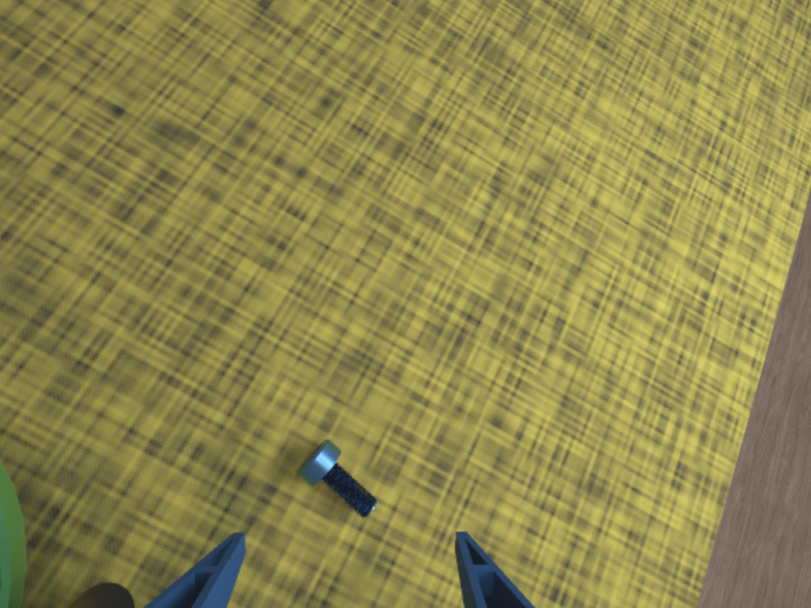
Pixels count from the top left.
To bring the fingertips to the spot at x=525, y=338, the gripper must move 3.8 inches right, 0.9 inches up and 5.7 inches forward.
Aiming the tool tip at the spot at x=64, y=176 without moving forward requires 6.5 inches left and 4.7 inches up.
The side of the gripper that the bolt is on is the left.
The gap from the gripper tips to the spot at x=270, y=173 is around 8.1 inches.
